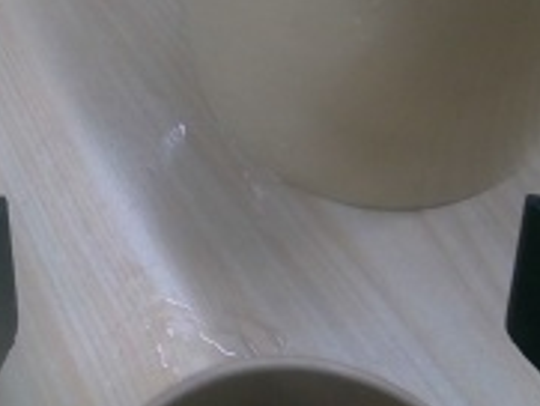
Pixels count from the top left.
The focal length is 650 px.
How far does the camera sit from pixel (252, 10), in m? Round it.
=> 0.16 metres.
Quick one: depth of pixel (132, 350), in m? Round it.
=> 0.19 metres.
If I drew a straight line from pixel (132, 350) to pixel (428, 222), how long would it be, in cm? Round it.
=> 10 centimetres.
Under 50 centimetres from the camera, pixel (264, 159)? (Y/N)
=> Y.
